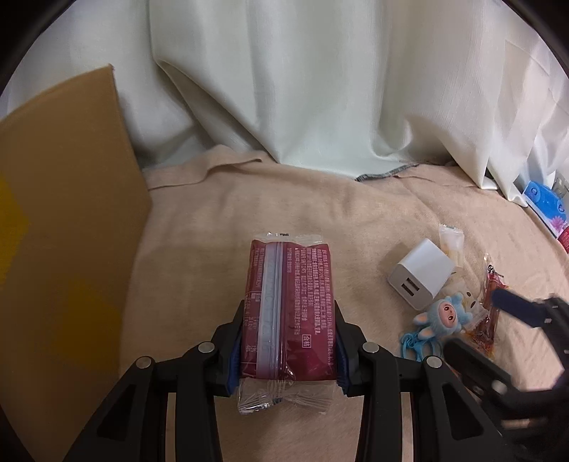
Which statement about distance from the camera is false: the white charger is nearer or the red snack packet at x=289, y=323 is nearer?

the white charger is nearer

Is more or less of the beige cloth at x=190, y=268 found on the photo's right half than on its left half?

less

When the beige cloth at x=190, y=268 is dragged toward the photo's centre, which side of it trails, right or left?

left

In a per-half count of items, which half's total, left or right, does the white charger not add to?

left

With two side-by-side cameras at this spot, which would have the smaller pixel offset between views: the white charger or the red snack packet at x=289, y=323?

the white charger

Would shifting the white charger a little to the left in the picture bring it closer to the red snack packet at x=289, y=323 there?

yes

